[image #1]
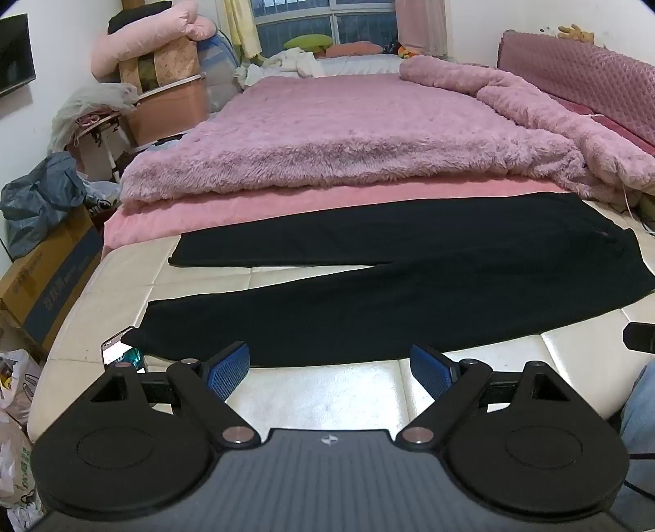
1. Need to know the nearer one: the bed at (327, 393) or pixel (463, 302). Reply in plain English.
The bed at (327, 393) is nearer.
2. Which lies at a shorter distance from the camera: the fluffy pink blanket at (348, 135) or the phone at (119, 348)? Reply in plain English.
Pretty sure it's the phone.
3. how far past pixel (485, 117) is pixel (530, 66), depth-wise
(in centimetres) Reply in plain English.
The gap is 50.8 cm.
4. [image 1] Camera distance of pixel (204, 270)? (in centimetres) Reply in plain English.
It's roughly 49.2 cm from the lens.
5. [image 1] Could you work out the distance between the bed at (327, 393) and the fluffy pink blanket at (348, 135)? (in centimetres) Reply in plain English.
approx 51.6 cm
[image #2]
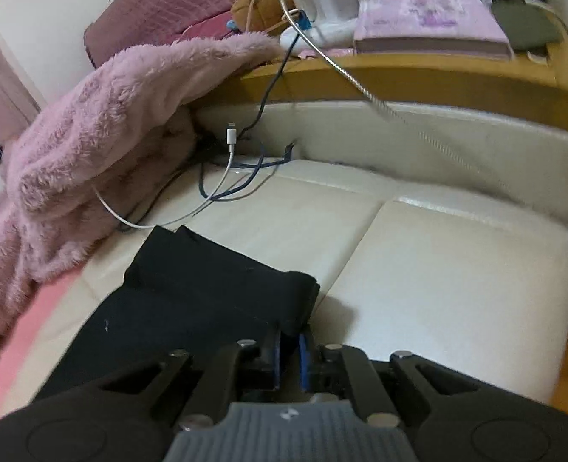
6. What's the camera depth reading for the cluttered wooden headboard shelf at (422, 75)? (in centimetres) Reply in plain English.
Approximately 19.3 cm.
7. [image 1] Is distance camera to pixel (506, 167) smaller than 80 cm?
Yes.
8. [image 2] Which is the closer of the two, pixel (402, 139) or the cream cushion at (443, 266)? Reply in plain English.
It's the cream cushion at (443, 266).
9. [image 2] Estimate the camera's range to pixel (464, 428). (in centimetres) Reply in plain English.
Somewhere near 4.6 cm.
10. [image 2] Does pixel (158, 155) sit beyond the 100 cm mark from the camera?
No.
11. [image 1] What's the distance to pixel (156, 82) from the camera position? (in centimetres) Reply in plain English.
The depth is 137.6 cm.
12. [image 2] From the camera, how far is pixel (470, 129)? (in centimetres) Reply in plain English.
About 19.2 cm.
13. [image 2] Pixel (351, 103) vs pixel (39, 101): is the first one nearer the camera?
Yes.
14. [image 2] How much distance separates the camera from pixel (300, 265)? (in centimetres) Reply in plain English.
Pixel (300, 265) sits about 21.7 cm away.
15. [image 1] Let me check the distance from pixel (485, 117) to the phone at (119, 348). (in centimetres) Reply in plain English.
122.9 cm
